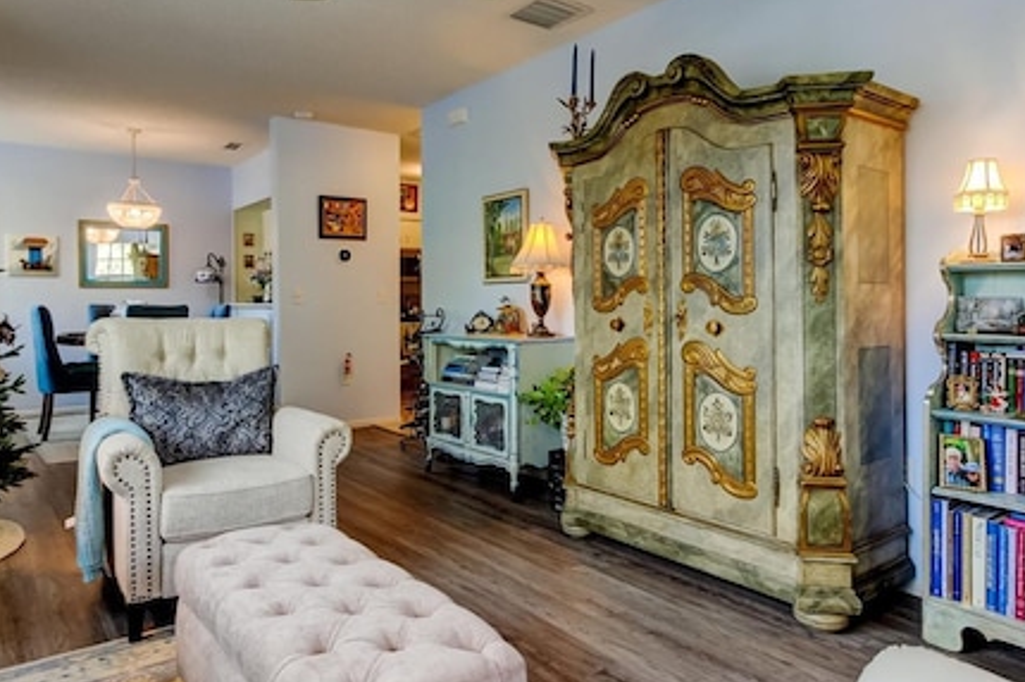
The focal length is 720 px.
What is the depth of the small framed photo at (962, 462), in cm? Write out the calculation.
Opposite edges: (961, 435), (961, 489)
Real size ≈ 17.9 cm
Apparent size = 489 − 435 = 54 px
Distance from the camera = focal length × real size / apparent size = 720 × 17.9 / 54 = 238.7 cm
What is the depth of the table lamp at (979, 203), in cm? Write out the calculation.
Opposite edges: (998, 162), (965, 253)
Real size ≈ 32.9 cm
Apparent size = √((998 − 965)² + (253 − 162)²) = 97 px
Distance from the camera = focal length × real size / apparent size = 720 × 32.9 / 97 = 244.2 cm
